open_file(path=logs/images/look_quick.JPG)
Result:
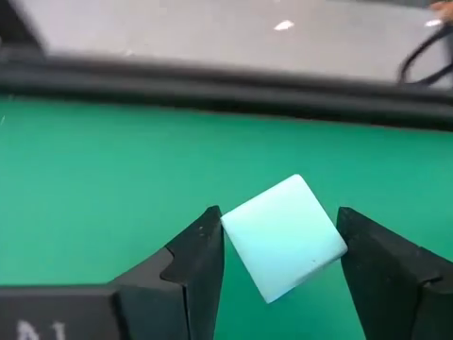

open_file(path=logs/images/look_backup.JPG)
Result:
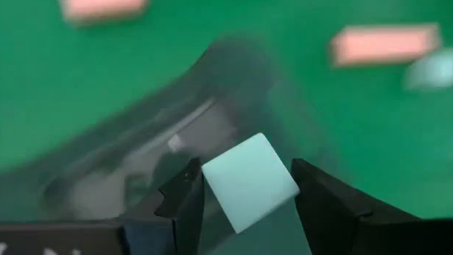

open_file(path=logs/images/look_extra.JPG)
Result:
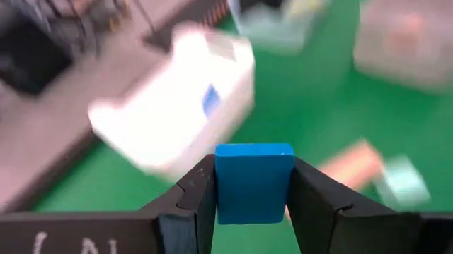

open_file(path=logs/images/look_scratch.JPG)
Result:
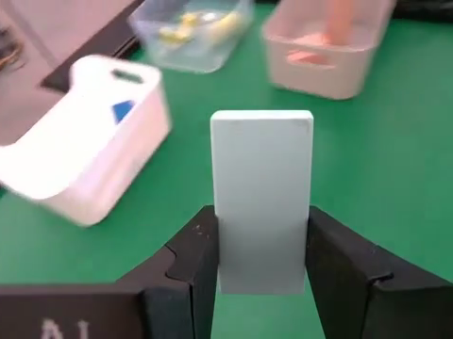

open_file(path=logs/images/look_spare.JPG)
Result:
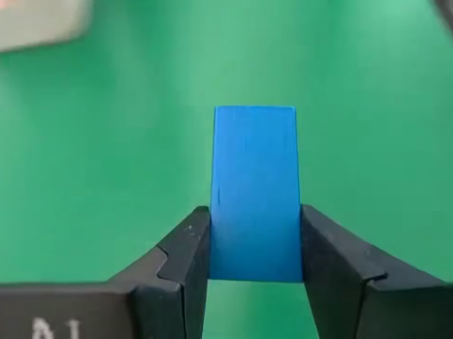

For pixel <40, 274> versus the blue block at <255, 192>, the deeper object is pixel <40, 274>.
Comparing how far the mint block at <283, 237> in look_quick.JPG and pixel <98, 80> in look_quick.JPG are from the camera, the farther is pixel <98, 80> in look_quick.JPG.
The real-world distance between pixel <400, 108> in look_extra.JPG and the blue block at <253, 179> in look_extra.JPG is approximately 29.0 centimetres.
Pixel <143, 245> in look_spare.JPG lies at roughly 20.0 centimetres from the camera.
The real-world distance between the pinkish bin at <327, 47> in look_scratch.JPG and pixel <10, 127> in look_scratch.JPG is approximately 198.8 centimetres.
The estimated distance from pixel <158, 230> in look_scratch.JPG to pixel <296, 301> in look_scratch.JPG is 16.1 centimetres.
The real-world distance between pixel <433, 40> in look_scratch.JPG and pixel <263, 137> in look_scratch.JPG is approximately 51.6 centimetres.
